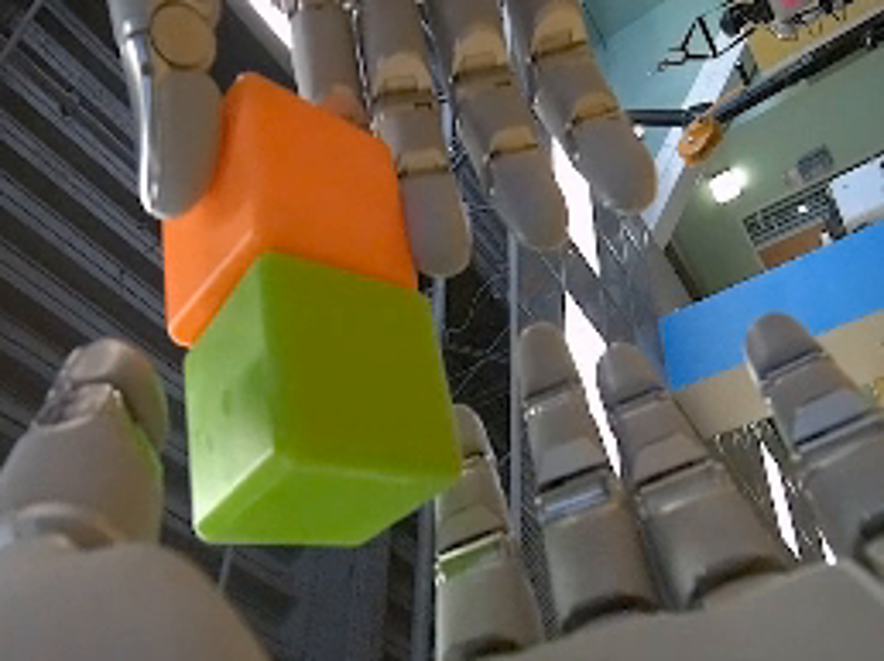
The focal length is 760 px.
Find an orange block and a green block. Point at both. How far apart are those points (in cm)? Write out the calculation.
Orange block: at (303, 193), depth: about 16.7 cm
Green block: at (316, 395), depth: about 15.2 cm
Gap in the image plane: about 4.2 cm
Depth gap = 16.7 - 15.2 = 1.5 cm
Total distance = sqrt(gap in the image plane^2 + depth gap^2) = sqrt(4.2^2 + 1.5^2) = 4.5 cm
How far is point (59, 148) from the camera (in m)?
3.177
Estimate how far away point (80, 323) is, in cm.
304.4
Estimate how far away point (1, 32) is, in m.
2.998
